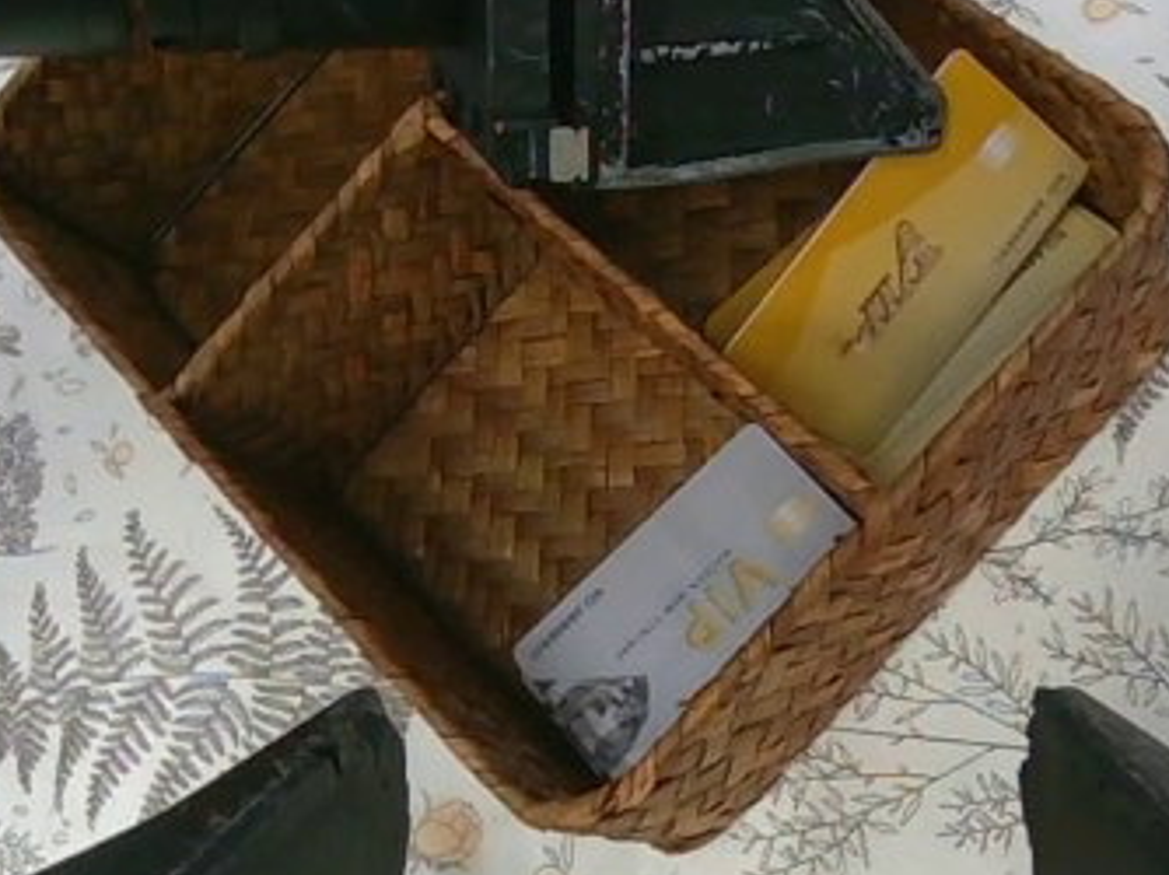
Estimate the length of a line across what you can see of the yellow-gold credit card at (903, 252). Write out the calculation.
Actual size ≈ 4.2 cm
Opposite edges: (841, 200), (980, 317)
Size in the image = √((980 - 841)² + (317 - 200)²) = 182 px
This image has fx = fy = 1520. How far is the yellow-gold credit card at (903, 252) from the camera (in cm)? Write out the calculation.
Distance from the camera = focal length × actual size / size in the image = 1520 × 4.2 / 182 = 35.1 cm
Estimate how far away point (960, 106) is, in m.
0.341
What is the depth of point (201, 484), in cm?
44.2
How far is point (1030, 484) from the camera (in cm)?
35.5
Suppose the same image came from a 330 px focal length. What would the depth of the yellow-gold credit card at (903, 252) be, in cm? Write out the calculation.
Distance from the camera = focal length × actual size / size in the image = 330 × 4.2 / 182 = 7.6 cm
